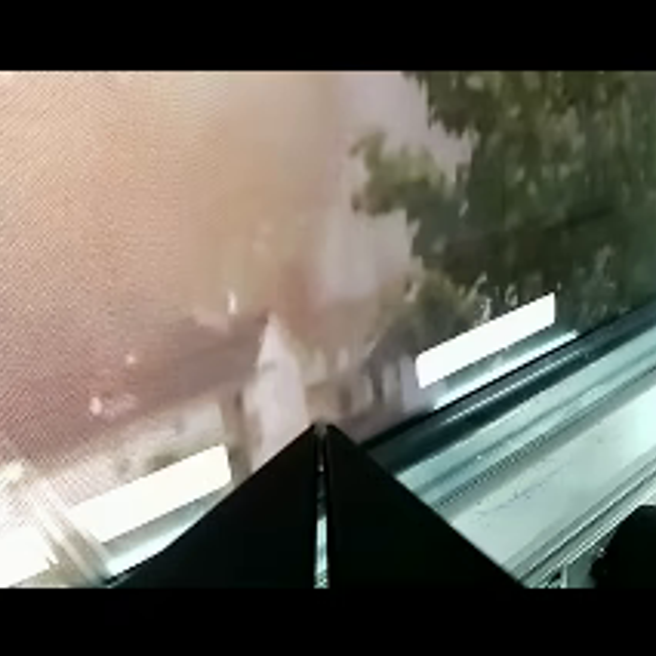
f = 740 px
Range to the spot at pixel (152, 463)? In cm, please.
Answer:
It's roughly 29.2 cm from the lens.
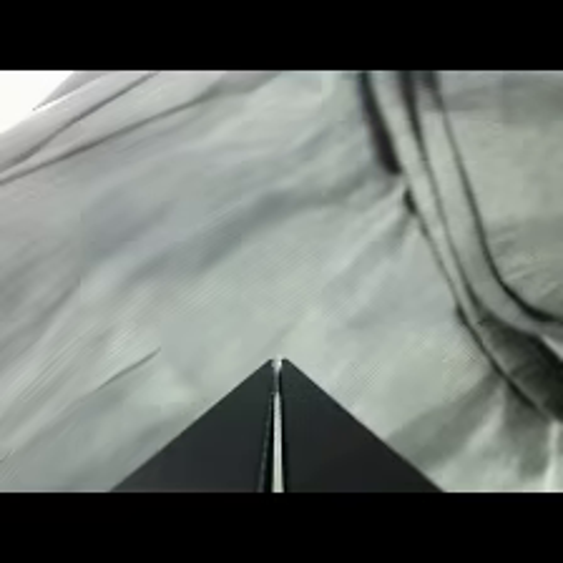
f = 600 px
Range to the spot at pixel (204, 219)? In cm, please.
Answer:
It's roughly 22.8 cm from the lens.
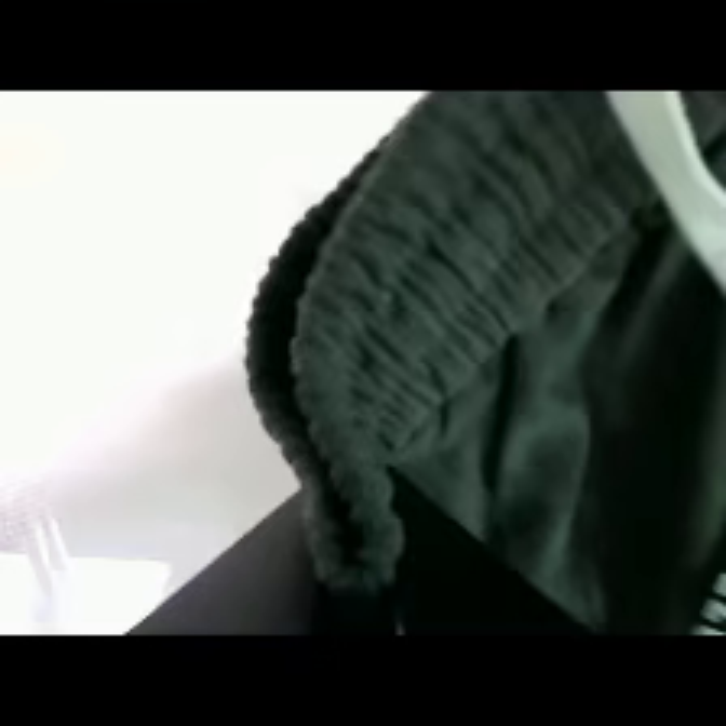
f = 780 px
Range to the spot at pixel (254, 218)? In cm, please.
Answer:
It's roughly 13.9 cm from the lens.
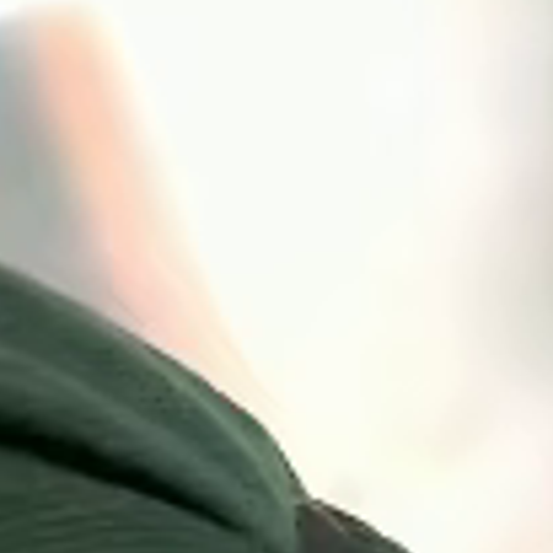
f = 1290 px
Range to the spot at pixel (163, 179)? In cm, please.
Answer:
It's roughly 40.6 cm from the lens.
